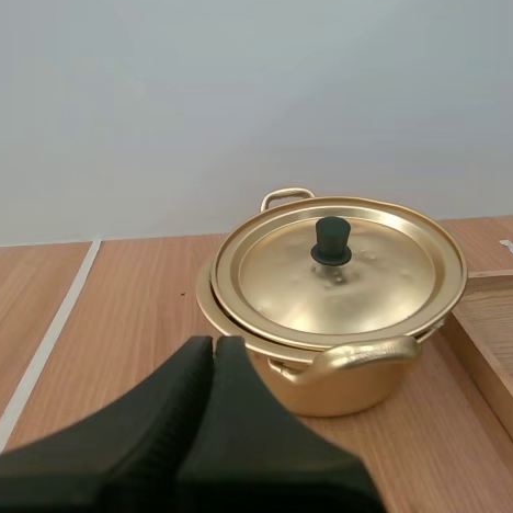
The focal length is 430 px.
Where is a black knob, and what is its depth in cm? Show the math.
Position in the image: (331, 252)
Opposite edges: (331, 217), (331, 265)
Apparent span = 265 - 217 = 48 px
Physical span ~ 3.2 cm
Depth = focal length * physical span / apparent span = 430 * 3.2 / 48 = 28.7 cm
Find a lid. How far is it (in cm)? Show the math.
Position in the image: (321, 272)
Opposite edges: (217, 254), (461, 294)
Apparent span = sqrt((461 - 217)**2 + (294 - 254)**2) = 247 px
Physical span ~ 16.1 cm
Depth = focal length * physical span / apparent span = 430 * 16.1 / 247 = 28.0 cm
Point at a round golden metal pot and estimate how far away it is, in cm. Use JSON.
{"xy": [333, 334], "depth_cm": 21.9}
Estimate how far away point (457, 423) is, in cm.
26.3
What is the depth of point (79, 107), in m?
0.413
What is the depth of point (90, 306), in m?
0.380
